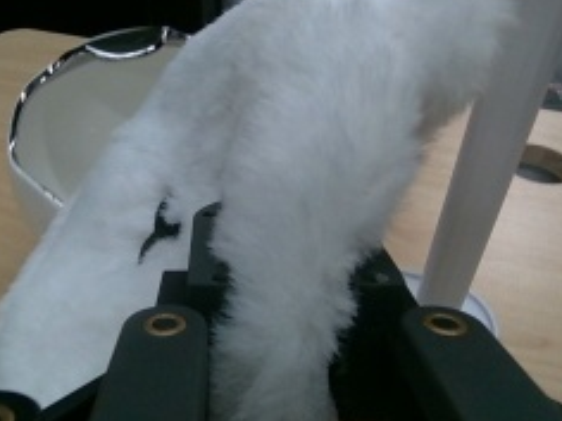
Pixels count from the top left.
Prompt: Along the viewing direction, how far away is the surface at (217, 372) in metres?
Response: 0.078m

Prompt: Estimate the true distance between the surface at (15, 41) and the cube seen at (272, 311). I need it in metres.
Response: No cube in view, so I can't say.

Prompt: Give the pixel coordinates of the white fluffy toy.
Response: (301, 170)

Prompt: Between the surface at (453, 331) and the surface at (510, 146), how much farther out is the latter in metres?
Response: 0.110m

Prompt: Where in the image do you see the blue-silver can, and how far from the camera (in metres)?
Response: This image doesn't seem to have a blue-silver can in it.

